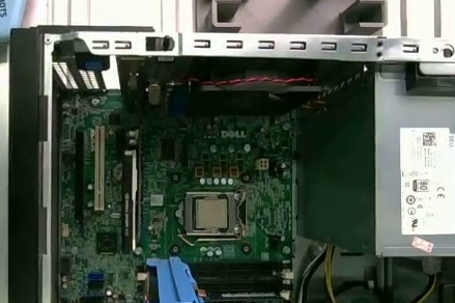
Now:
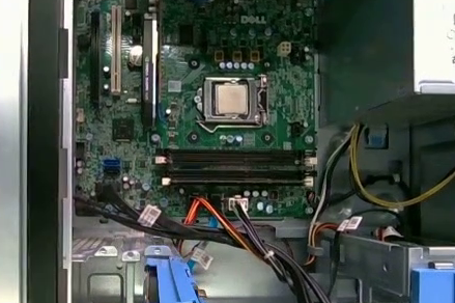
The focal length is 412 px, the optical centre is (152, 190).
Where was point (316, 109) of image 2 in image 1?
[294, 219]
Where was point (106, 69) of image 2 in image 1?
[90, 185]
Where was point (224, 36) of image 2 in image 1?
[204, 151]
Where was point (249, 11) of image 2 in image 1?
[228, 126]
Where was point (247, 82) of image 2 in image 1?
[226, 196]
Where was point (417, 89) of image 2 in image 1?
[379, 252]
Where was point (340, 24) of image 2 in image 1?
[315, 147]
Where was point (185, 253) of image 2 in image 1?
out of view
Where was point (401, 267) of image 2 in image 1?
out of view
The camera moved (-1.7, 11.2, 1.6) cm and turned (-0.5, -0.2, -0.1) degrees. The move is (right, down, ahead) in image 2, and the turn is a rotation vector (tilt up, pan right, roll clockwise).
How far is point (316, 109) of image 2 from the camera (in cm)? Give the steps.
In image 1: (294, 219)
Lens distortion: small
Corrected for the turn = (294, 219) rotated by (0.5, 0.2, 0.1) degrees = (295, 216)
Disparity in y = 216 - 109 = 107 px
Pixels from centre = 216 - 190 = 26 px
Depth = (focal length * move down - pixels from centre * move ahead) / disparity = (412 * 11.2 - 26 * 1.6) / 107 = (4614.4 - 41.6) / 107 = 4572.8 / 107 = 42.7 cm
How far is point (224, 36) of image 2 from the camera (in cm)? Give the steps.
In image 1: (204, 151)
Lens distortion: small
Corrected for the turn = (204, 151) rotated by (0.5, 0.2, 0.1) degrees = (206, 147)
Disparity in y = 147 - 36 = 111 px
Pixels from centre = 147 - 190 = -43 px
Depth = (focal length * move down - pixels from centre * move ahead) / disparity = (412 * 11.2 - (-43) * 1.6) / 111 = (4614.4 - (-68.8)) / 111 = 4683.2 / 111 = 42.2 cm
